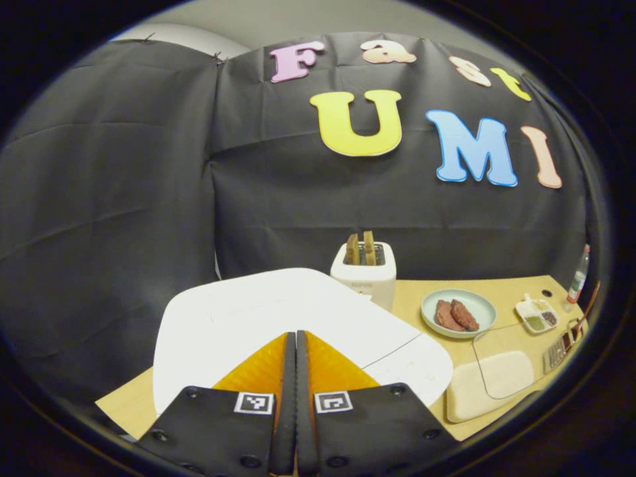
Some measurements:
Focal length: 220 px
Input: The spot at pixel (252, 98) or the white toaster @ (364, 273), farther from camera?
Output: The spot at pixel (252, 98).
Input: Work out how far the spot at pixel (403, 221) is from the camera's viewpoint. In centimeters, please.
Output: 68.3 centimeters.
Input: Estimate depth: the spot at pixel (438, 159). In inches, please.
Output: 23.2 inches.
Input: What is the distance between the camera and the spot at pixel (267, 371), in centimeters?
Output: 9.6 centimeters.
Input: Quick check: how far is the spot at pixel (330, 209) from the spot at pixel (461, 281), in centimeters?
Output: 56.1 centimeters.
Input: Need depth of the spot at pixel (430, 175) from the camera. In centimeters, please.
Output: 61.3 centimeters.
